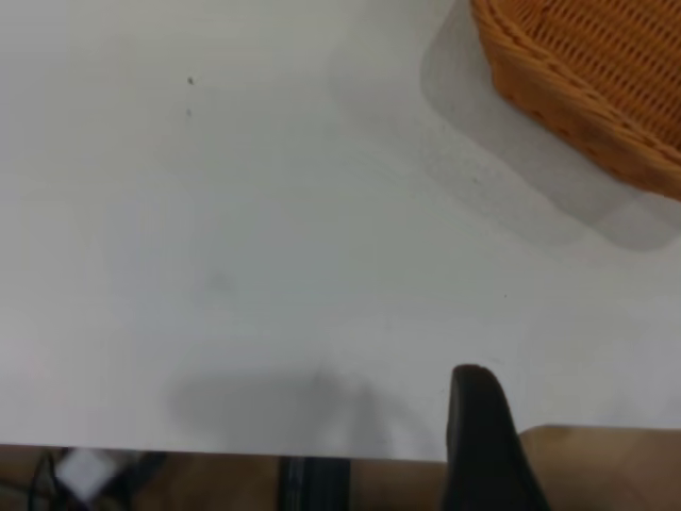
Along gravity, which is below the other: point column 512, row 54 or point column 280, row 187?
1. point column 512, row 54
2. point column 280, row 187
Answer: 2
